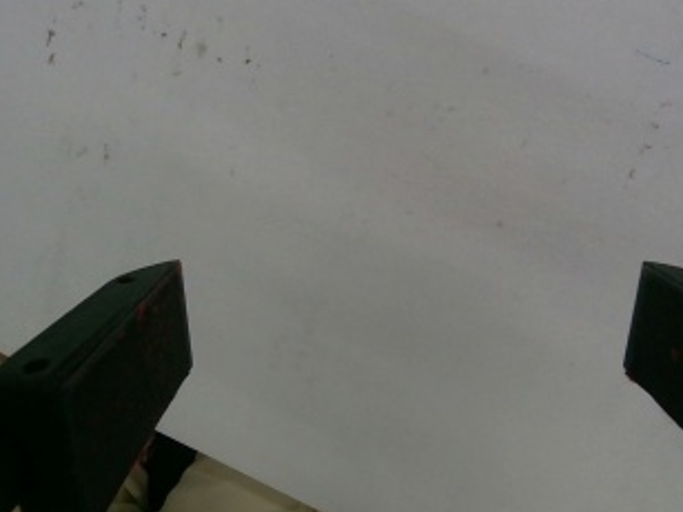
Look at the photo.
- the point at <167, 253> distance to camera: 25.3 centimeters
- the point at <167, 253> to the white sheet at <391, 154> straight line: 12.5 centimeters
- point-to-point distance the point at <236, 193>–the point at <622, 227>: 18.1 centimeters
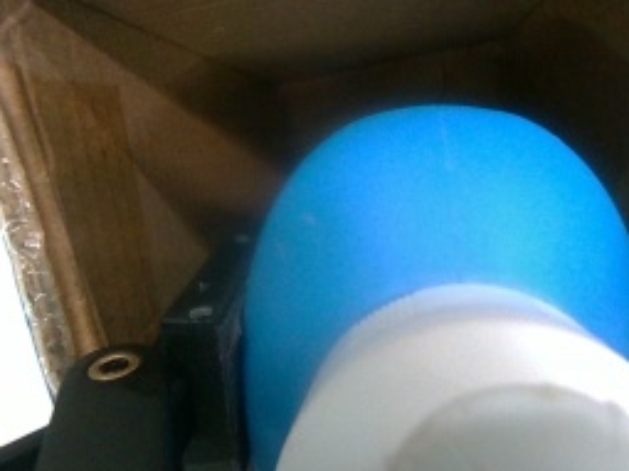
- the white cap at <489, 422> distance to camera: 4.7 centimeters
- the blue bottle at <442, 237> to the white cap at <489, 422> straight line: 2.8 centimeters
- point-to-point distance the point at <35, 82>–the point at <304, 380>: 5.2 centimeters
